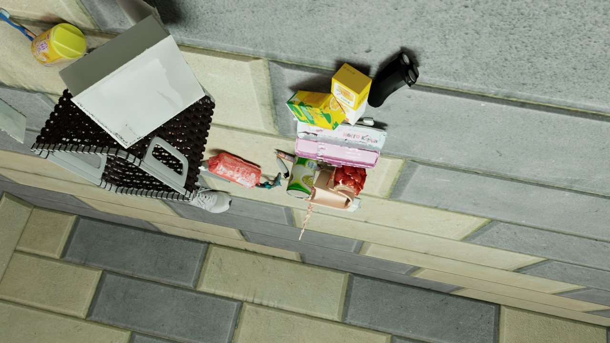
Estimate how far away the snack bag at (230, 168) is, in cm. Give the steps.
Opposite edges: (207, 160), (259, 183)
Physical span ≈ 17.6 cm
Span in the image = √((259 - 207)² + (183 - 160)²) = 57 px
Focal length ≈ 440 px
Depth = focal length × physical span / span in the image = 440 × 17.6 / 57 = 135.9 cm
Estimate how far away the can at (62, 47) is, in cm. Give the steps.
Opposite edges: (32, 53), (84, 35)
Physical span ≈ 11.1 cm
Span in the image = √((84 - 32)² + (53 - 35)²) = 55 px
Depth = focal length × physical span / span in the image = 440 × 11.1 / 55 = 88.8 cm
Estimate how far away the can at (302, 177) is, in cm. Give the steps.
Opposite edges: (306, 158), (298, 198)
Physical span ≈ 11.1 cm
Span in the image = √((306 - 298)² + (198 - 158)²) = 41 px
Depth = focal length × physical span / span in the image = 440 × 11.1 / 41 = 119.1 cm
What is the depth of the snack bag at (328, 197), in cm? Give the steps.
Opposite edges: (303, 198), (356, 210)
Physical span ≈ 18.6 cm
Span in the image = √((356 - 303)² + (210 - 198)²) = 54 px
Depth = focal length × physical span / span in the image = 440 × 18.6 / 54 = 151.6 cm
